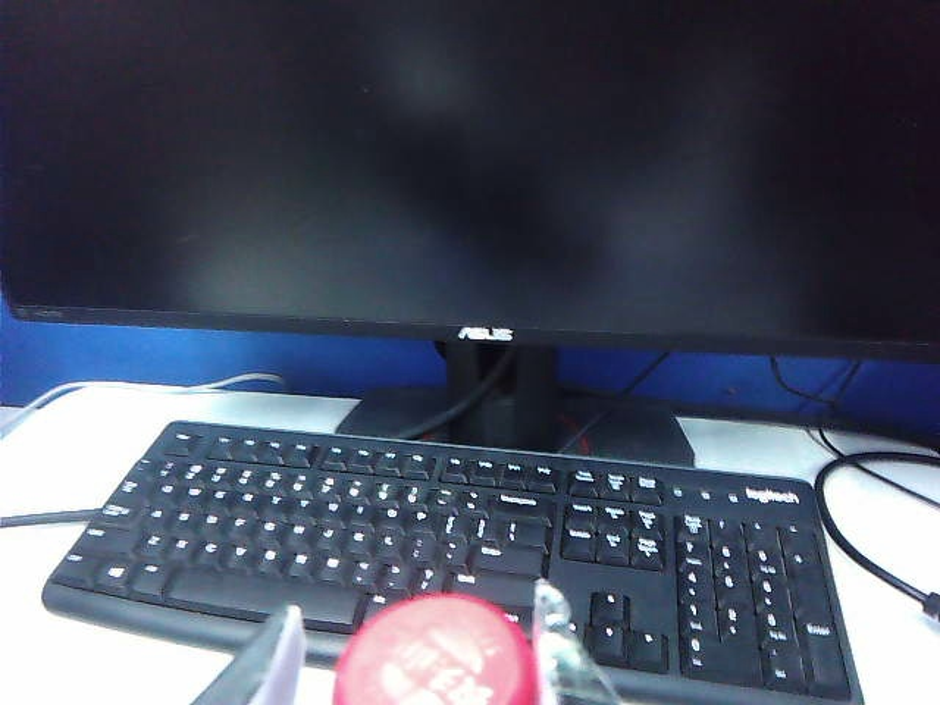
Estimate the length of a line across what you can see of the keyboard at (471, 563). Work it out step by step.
Actual span ≈ 43.6 cm
Edge pixels: (89, 522), (838, 603)
Span in the image = √((838 - 89)² + (603 - 522)²) = 753 px
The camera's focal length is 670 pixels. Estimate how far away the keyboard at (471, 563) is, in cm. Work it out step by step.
Depth = focal length × actual span / span in the image = 670 × 43.6 / 753 = 38.8 cm
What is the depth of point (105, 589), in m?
0.382
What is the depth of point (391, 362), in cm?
56.4
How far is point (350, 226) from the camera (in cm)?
35.6
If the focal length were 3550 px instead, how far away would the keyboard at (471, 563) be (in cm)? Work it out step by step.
Depth = focal length × actual span / span in the image = 3550 × 43.6 / 753 = 205.6 cm
